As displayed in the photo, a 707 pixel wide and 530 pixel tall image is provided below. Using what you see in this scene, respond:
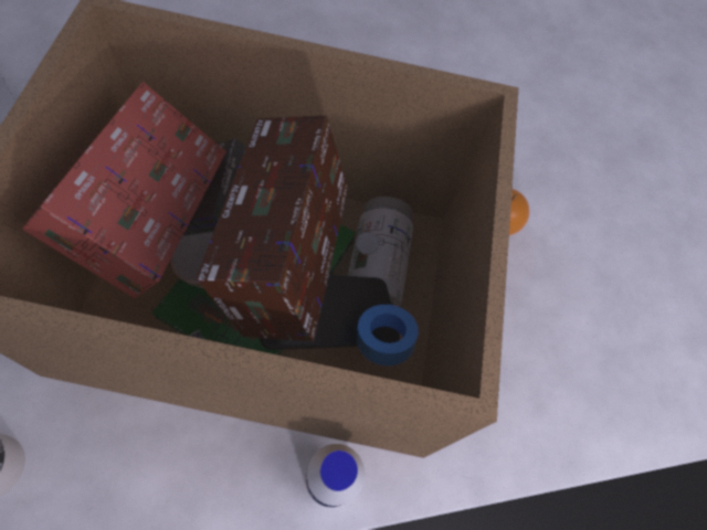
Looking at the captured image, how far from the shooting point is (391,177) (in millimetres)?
612

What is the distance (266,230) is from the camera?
367 millimetres

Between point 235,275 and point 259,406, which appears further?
point 259,406

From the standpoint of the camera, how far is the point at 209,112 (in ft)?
1.87

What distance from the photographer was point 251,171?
1.326 feet

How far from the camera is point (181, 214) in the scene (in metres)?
0.46

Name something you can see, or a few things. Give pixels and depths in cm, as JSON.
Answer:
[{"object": "jar", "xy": [391, 244], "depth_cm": 56.1}, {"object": "bottle", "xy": [335, 475], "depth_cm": 42.4}, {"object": "box", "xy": [277, 230], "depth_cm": 36.5}]

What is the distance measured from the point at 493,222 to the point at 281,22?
54.7 centimetres

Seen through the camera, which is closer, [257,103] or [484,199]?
[484,199]

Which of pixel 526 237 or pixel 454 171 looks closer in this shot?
pixel 454 171

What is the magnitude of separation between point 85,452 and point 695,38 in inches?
41.61

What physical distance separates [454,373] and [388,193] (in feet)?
0.90

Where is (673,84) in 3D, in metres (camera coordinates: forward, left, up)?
(0.822, -0.495, 0.280)

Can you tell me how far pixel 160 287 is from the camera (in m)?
0.59

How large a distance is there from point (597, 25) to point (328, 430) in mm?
778

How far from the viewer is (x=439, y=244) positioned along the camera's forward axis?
2.138 feet

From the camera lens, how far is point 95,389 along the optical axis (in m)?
0.54

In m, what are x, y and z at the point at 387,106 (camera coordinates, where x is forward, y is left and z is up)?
(0.514, -0.033, 0.154)
